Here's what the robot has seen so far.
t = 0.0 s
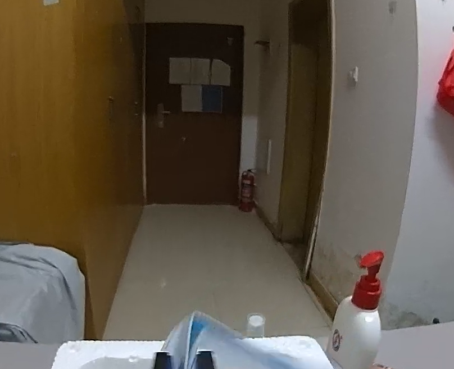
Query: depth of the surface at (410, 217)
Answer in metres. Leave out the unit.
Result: 1.30
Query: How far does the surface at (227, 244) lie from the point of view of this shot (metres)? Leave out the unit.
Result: 2.80
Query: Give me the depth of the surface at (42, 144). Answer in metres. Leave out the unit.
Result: 1.16
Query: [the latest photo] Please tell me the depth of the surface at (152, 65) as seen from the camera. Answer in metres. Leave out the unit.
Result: 3.55
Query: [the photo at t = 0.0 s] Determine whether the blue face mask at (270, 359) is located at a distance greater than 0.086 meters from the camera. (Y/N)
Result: Y
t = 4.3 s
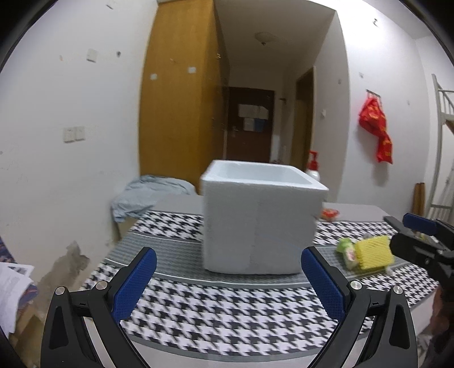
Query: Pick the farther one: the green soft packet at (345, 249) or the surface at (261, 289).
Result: green soft packet at (345, 249)
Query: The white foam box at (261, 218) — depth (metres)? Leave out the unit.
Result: 0.24
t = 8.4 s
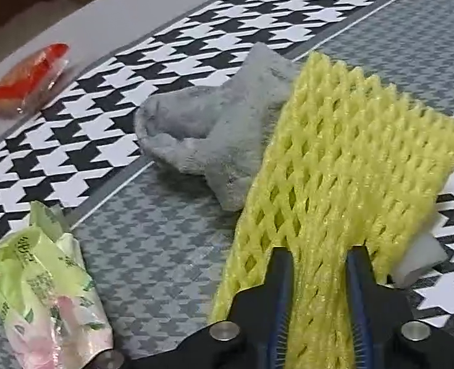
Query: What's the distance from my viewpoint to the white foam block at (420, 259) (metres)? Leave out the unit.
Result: 0.12
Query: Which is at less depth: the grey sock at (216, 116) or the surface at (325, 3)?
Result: grey sock at (216, 116)
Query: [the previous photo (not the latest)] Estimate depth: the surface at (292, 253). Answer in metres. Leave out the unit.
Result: 0.26
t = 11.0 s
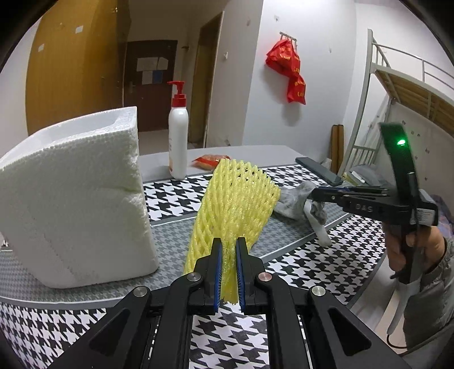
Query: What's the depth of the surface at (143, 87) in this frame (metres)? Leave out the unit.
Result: 2.72
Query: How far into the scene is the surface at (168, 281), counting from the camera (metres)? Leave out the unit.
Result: 0.18
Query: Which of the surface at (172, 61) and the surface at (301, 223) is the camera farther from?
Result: surface at (172, 61)
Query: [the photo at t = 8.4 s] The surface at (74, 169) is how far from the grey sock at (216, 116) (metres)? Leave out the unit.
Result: 0.10
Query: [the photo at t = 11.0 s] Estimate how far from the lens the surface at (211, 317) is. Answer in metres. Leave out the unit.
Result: 0.15
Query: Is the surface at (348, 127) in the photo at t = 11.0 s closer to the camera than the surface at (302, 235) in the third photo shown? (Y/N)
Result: N
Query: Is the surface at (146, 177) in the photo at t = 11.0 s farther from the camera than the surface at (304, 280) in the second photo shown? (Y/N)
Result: Y
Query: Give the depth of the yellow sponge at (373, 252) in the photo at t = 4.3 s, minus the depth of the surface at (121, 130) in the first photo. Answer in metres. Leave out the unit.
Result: -2.01
